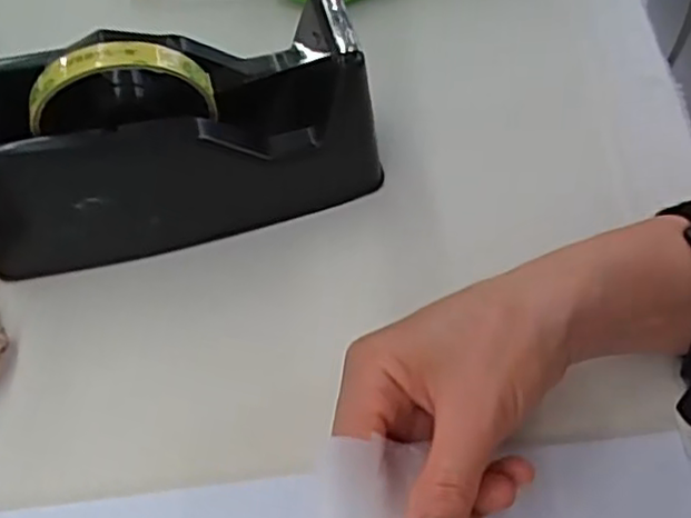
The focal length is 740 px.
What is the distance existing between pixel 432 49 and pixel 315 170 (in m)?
0.146

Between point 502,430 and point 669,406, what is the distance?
11.0 cm

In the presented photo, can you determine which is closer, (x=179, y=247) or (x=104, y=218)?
(x=104, y=218)

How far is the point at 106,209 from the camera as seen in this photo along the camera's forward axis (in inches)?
13.25

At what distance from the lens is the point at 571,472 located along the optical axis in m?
0.322

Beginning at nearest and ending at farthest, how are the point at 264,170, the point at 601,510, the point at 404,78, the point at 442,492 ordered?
the point at 442,492
the point at 601,510
the point at 264,170
the point at 404,78

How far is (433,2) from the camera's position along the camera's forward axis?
18.01 inches

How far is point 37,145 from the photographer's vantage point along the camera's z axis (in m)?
0.304

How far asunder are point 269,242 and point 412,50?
16.0 centimetres

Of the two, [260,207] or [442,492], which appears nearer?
[442,492]

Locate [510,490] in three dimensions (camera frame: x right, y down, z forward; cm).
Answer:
(6.1, 8.6, 28.0)

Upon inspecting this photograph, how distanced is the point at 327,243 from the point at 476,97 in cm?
14.6

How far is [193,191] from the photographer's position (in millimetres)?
343

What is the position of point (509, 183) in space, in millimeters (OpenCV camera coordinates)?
(96, -44, 436)

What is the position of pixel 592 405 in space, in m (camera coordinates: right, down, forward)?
(0.110, 0.065, 0.337)

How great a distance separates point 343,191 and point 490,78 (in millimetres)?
147

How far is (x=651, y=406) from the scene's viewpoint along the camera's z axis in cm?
33.5

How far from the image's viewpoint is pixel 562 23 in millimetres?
467

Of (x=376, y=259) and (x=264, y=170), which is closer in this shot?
(x=264, y=170)

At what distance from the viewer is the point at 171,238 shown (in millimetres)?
368

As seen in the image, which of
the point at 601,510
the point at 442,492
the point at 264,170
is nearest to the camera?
the point at 442,492

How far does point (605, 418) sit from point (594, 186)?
150 millimetres

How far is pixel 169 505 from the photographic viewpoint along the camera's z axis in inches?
12.50
